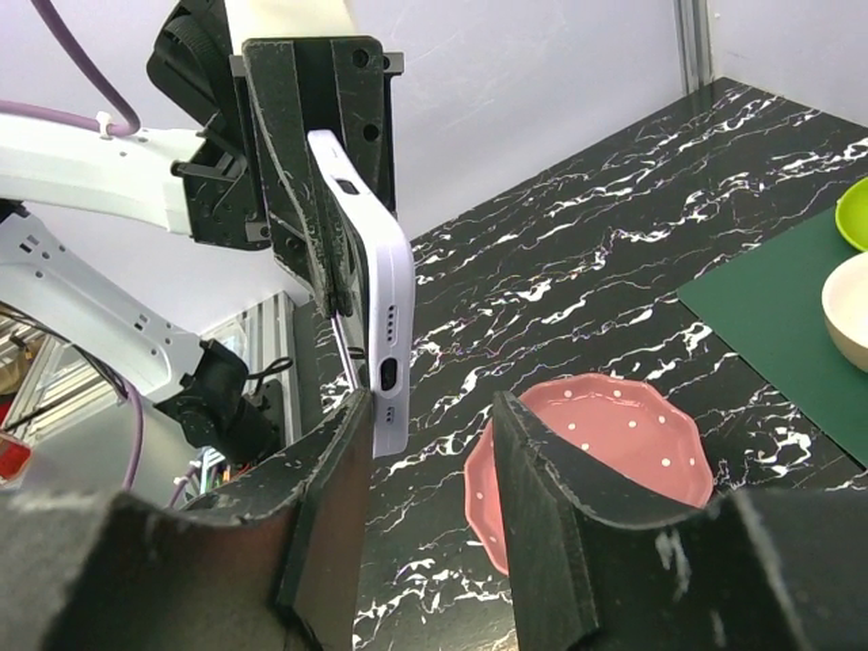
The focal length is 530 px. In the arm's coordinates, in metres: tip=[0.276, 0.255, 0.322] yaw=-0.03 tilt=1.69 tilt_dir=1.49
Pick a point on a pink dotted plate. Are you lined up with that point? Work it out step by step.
Pink dotted plate: pixel (619, 421)
Where the gripper would land, going straight down: (433, 400)
Error right in the picture ≈ 0.056 m
Error up in the picture ≈ 0.189 m (measured parallel to the ground, though from here the point appears below the landing spot)
Picture right, in the arm's axes = (cos(yaw), sin(yaw)) = (cos(-0.03), sin(-0.03)) = (1.000, -0.030)
Picture up, in the arm's axes = (-sin(yaw), cos(yaw)) = (0.030, 1.000)
Move = error right × picture right + error up × picture up = 0.056 × (1.000, -0.030) + 0.189 × (0.030, 1.000) = (0.062, 0.187) m
New position = tip + move = (0.276, 0.255) + (0.062, 0.187) = (0.338, 0.442) m
Distance to move = √(0.062² + 0.187²) = 0.197 m
Lined up (within 0.02 m)? 0.197 ≥ 0.02, so no
